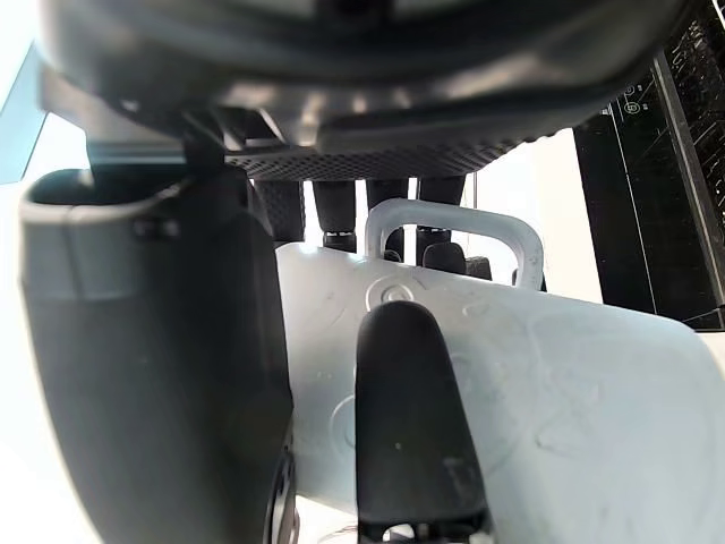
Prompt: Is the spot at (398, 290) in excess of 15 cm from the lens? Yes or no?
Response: no

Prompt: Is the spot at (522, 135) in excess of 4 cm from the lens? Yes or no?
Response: yes

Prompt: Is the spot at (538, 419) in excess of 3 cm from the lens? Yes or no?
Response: yes

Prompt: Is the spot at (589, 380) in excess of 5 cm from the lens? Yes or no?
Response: yes

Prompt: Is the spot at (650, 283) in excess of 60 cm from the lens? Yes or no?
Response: no

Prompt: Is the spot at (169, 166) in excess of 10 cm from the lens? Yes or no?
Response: no

